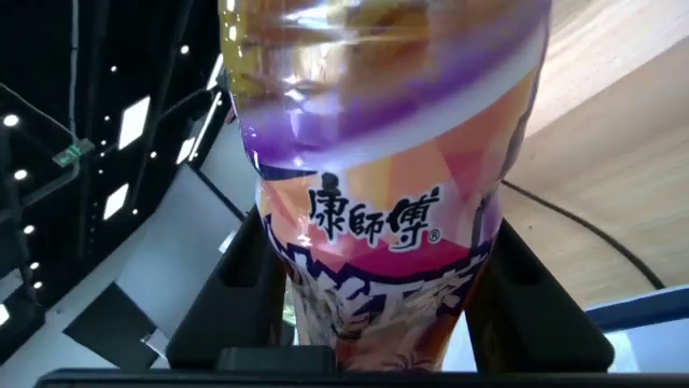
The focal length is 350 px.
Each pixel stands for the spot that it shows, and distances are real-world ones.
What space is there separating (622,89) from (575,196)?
148 millimetres

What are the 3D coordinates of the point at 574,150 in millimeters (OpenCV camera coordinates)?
(257, -43, 393)

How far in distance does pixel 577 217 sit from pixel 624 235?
0.165 ft

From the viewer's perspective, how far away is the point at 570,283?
0.935ft

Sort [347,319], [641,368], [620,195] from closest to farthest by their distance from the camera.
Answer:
[347,319]
[641,368]
[620,195]

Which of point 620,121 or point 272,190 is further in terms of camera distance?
point 620,121

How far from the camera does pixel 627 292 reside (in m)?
0.245

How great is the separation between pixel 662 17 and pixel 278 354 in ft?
1.618

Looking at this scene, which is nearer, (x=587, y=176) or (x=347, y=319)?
(x=347, y=319)

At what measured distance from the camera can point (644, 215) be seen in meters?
0.274

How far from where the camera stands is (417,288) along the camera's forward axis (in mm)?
75

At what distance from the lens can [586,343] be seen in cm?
6.6

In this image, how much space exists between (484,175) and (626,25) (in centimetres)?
44.6

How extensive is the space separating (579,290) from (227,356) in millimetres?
300

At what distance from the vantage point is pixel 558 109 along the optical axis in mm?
451

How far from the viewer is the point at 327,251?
7.0 cm

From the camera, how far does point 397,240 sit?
0.067 metres

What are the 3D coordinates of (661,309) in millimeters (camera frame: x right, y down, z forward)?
(143, 55, 158)

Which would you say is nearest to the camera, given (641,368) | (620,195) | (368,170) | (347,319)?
(368,170)

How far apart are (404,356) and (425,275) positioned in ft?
0.104

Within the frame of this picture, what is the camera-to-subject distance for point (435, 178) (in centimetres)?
6.1

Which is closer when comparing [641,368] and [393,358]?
[393,358]

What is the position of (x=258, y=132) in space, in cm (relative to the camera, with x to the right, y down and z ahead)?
(-1.5, -1.0, 6.4)
